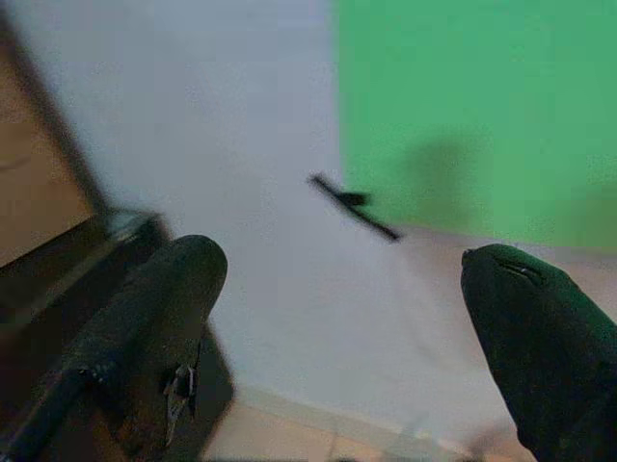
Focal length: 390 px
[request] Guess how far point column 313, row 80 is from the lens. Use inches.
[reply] 14.9 inches
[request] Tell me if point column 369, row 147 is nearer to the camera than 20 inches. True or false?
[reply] true
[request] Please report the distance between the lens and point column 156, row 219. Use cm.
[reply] 63.0 centimetres
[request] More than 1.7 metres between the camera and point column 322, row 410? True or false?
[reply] false
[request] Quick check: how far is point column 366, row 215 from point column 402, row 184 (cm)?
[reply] 6.1 centimetres
